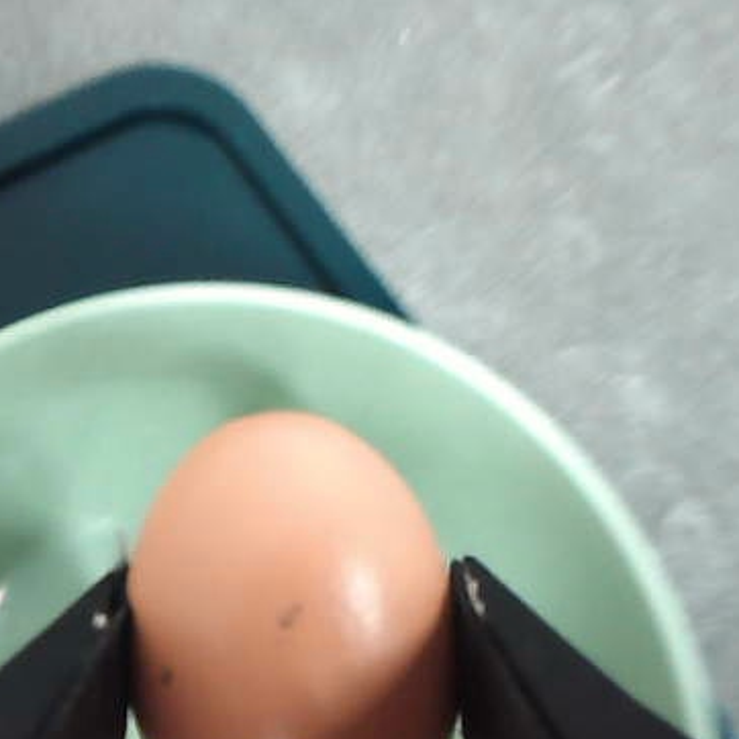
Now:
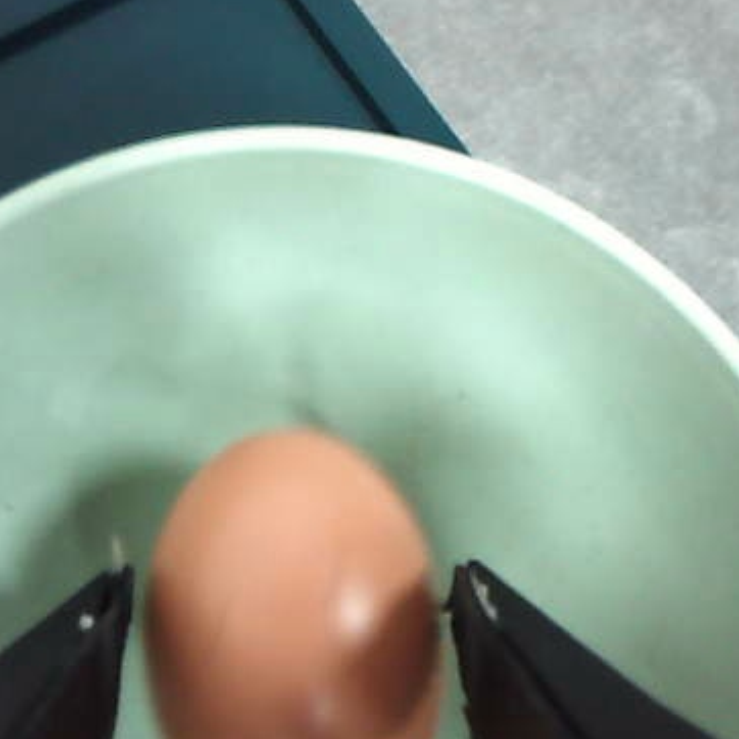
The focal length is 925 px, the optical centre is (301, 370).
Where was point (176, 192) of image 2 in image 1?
[117, 333]
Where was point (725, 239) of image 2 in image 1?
[613, 357]
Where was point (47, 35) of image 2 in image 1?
[16, 182]
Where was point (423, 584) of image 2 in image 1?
moved
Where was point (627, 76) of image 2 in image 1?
[525, 215]
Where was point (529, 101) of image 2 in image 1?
[440, 237]
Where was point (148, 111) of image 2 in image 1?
[103, 247]
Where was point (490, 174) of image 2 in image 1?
[380, 318]
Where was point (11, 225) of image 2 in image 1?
out of view
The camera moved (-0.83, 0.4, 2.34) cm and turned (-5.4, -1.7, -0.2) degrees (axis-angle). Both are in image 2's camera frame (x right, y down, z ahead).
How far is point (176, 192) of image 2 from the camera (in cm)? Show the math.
Same point in image 1: (117, 333)
Lens distortion: small
Without the rotation = (117, 333) rotated by (5.4, 1.7, 0.2) degrees = (144, 245)
Disparity in y = 245 − 192 = 53 px
Pixels from centre = 245 − 370 = -125 px
Depth = (focal length × move down − pixels from centre × move ahead) ÷ disparity = (925 × 0.4 − (-125) × 2.34) ÷ 53 = (370 − (-292.5)) ÷ 53 = 662.5 ÷ 53 = 12.5 cm
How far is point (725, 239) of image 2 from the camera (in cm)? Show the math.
Same point in image 1: (613, 357)
Lens distortion: small
Without the rotation = (613, 357) rotated by (5.4, 1.7, 0.2) degrees = (646, 270)
Disparity in x = 646 − 725 = -79 px
Pixels from centre = 646 − 301 = 345 px
Depth = (focal length × move right − pixels from centre × move ahead) ÷ disparity = (925 × (-0.83) − 345 × 2.34) ÷ (-79) = (-767.75 − 807.3) ÷ (-79) = -1575.05 ÷ (-79) = 19.9 cm
